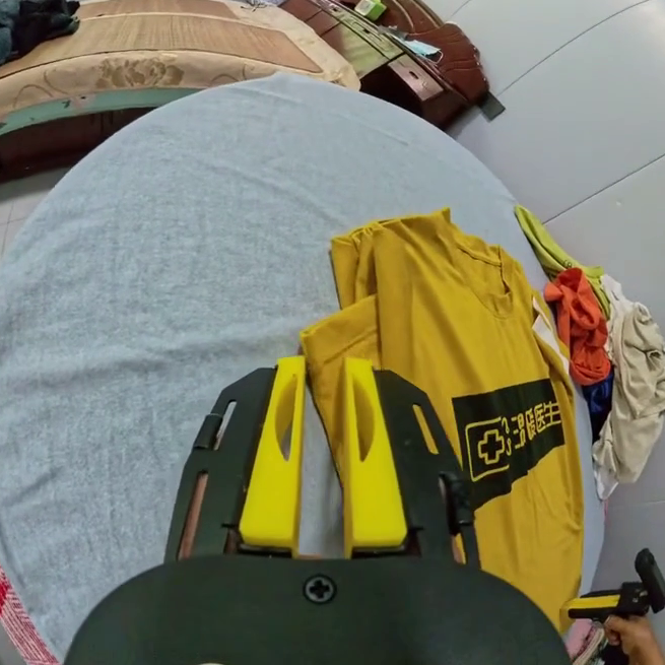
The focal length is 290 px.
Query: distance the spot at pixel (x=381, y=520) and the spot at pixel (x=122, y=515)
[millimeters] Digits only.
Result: 125
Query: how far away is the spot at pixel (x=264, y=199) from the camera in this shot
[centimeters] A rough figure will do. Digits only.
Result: 21
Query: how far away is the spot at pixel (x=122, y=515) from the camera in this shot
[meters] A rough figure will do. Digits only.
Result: 0.10
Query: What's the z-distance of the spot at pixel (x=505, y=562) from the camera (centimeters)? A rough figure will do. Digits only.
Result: 21
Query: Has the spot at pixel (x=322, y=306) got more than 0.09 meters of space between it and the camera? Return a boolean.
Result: true
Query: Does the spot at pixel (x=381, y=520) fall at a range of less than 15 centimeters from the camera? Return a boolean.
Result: true
